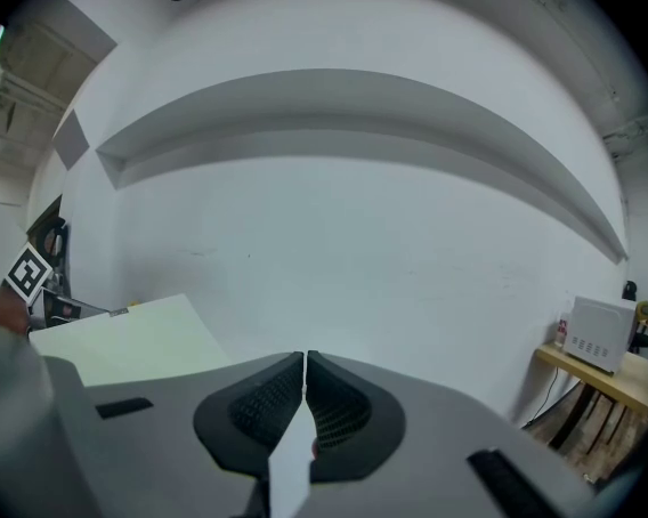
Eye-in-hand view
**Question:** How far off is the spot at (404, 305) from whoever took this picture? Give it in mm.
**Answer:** 442 mm

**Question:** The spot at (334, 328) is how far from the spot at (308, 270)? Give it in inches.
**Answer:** 6.6 in

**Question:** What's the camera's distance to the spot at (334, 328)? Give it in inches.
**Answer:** 17.3 in

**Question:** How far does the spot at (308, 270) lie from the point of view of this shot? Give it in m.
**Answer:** 0.442 m

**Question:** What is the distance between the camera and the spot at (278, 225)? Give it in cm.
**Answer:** 44.4 cm

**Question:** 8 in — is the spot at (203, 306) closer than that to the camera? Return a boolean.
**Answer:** False

